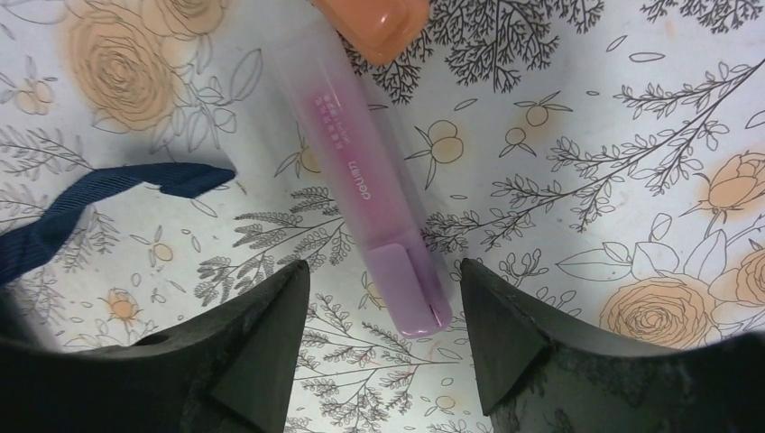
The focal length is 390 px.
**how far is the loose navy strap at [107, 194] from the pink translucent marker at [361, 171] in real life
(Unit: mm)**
approx. 115 millimeters

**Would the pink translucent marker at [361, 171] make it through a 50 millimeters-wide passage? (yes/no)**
yes

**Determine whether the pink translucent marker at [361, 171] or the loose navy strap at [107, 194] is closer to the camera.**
the pink translucent marker

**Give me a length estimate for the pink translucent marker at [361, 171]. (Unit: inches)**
approx. 4.4 inches

